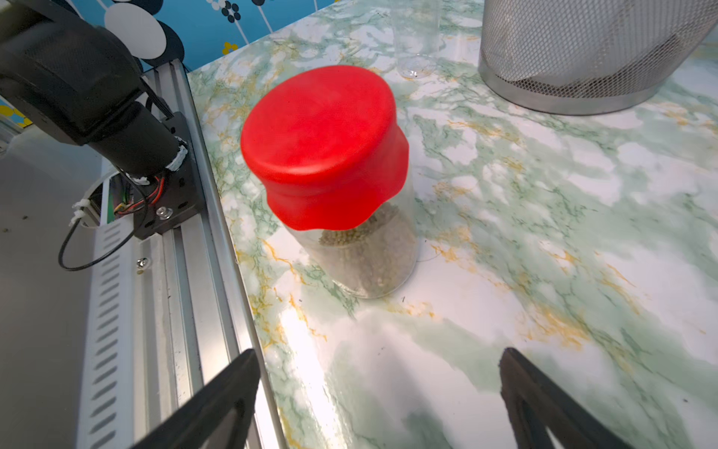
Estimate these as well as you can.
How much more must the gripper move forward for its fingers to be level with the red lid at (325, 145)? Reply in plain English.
Around 2.8 centimetres forward.
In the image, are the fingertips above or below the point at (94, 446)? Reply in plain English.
The fingertips appear above the point at (94, 446) in the image.
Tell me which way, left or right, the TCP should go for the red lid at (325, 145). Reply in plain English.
Confirmed: left.
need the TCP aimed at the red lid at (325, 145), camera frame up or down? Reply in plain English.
Shift up, then it points at the red lid at (325, 145).
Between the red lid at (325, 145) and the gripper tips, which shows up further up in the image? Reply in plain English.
In the image, the red lid at (325, 145) appears further up.
